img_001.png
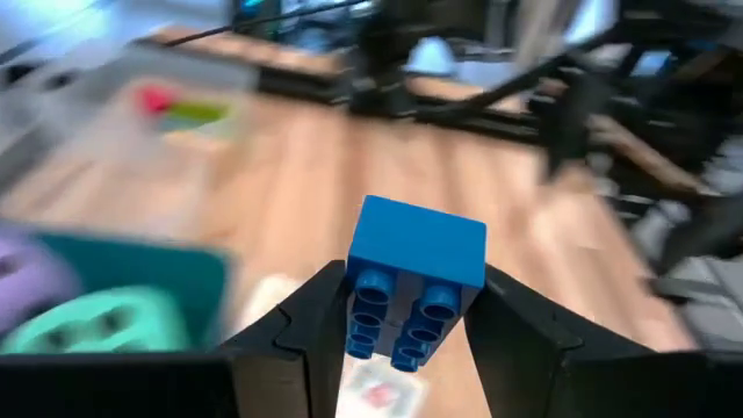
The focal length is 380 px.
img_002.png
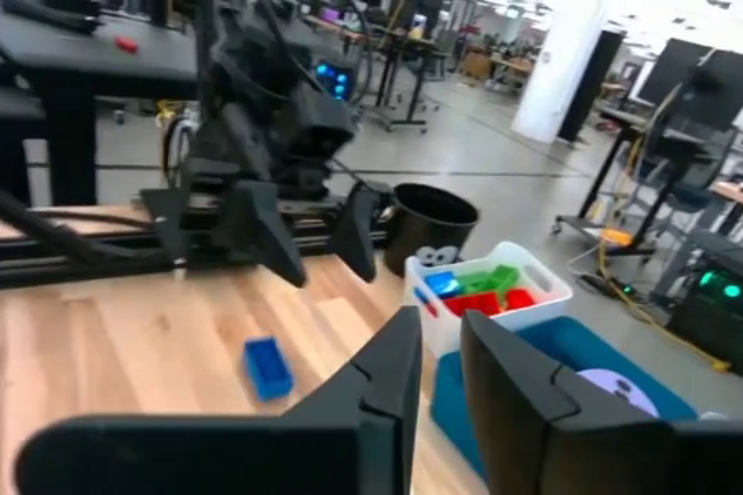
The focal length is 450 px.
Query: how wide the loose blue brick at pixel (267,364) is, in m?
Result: 0.043 meters
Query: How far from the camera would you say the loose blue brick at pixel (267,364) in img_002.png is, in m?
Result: The loose blue brick at pixel (267,364) in img_002.png sits about 0.462 meters away.
